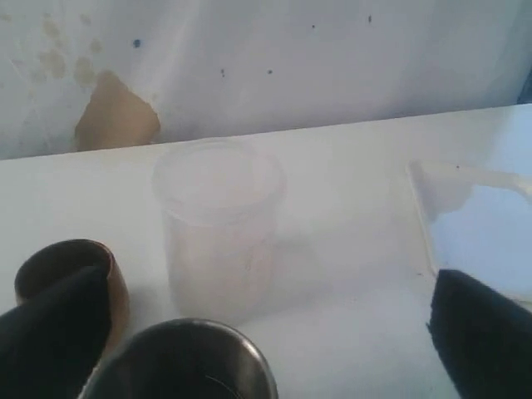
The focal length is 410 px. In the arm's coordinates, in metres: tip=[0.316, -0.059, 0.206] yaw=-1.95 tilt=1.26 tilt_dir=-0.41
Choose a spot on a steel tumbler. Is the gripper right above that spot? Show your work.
Steel tumbler: at (184, 362)
Spot straight below the gripper: below the image
Error right in the image ≈ -0.036 m
Error up in the image ≈ 0.050 m
Image right, in the arm's axes = (cos(yaw), sin(yaw)) = (cos(-1.95), sin(-1.95)) = (-0.370, -0.929)
Image up, in the arm's axes = (-sin(yaw), cos(yaw)) = (0.929, -0.370)
Move = error right × image right + error up × image up = -0.036 × (-0.370, -0.929) + 0.050 × (0.929, -0.370) = (0.060, 0.015) m
New position = tip + move = (0.316, -0.059) + (0.060, 0.015) = (0.376, -0.044) m
Length of the move = √(0.060² + 0.015²) = 0.062 m
Lined up (within 0.02 m)? 0.062 ≥ 0.02, so no
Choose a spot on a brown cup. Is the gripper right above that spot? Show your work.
Brown cup: at (67, 266)
Spot straight below the gripper: below the image
Error right in the image ≈ -0.148 m
Error up in the image ≈ 0.150 m
Image right, in the arm's axes = (cos(yaw), sin(yaw)) = (cos(-1.95), sin(-1.95)) = (-0.370, -0.929)
Image up, in the arm's axes = (-sin(yaw), cos(yaw)) = (0.929, -0.370)
Move = error right × image right + error up × image up = -0.148 × (-0.370, -0.929) + 0.150 × (0.929, -0.370) = (0.194, 0.082) m
New position = tip + move = (0.316, -0.059) + (0.194, 0.082) = (0.510, 0.023) m
Length of the move = √(0.194² + 0.082²) = 0.211 m
Lined up (within 0.02 m)? 0.211 ≥ 0.02, so no
